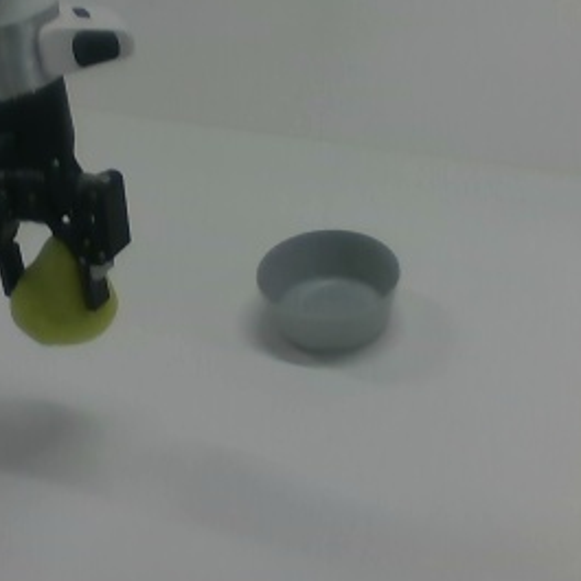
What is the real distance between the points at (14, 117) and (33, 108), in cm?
1.4
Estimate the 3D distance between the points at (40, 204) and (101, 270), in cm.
6.8
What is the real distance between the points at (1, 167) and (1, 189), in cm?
3.7
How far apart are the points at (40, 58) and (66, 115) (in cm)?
5.6
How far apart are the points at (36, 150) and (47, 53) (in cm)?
6.8
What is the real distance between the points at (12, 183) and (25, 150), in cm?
5.0
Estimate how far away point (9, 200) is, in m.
0.94
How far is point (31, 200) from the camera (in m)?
0.92
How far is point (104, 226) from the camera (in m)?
0.91
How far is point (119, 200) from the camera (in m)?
0.92
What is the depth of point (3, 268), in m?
0.98
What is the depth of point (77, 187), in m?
0.91
